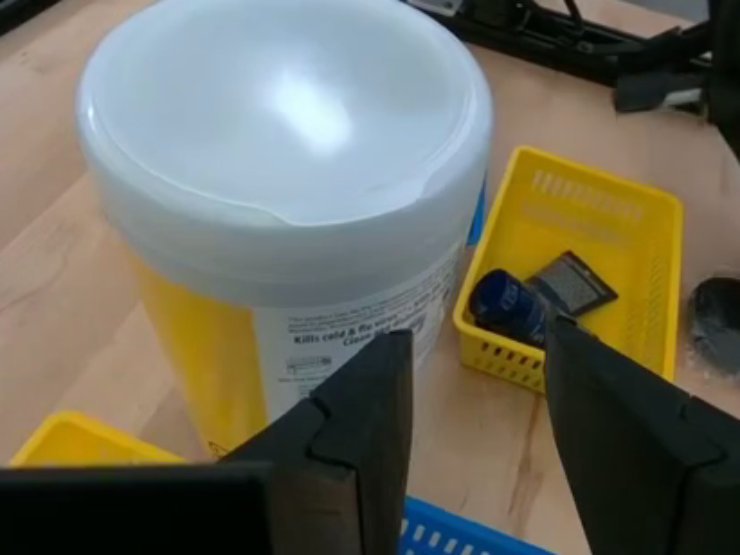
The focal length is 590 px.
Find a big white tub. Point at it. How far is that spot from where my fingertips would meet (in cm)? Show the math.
Where the fingertips would meet: pixel (474, 343), depth ≈ 11.0 cm
Big white tub: pixel (292, 181), depth ≈ 12.6 cm
Ahead = object depth - fingertip depth = 12.6 - 11.0 = 1.6 cm
Right of the fingertips ≈ -3.8 cm
Down from the fingertips ≈ -3.2 cm
Straight-line distance = sqrt(ahead^2 + right^2 + down^2) = sqrt(1.6^2 + (-3.8)^2 + (-3.2)^2) = 5.2 cm
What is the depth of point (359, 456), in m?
0.061
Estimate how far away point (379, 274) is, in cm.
13.8
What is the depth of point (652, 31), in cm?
60.8
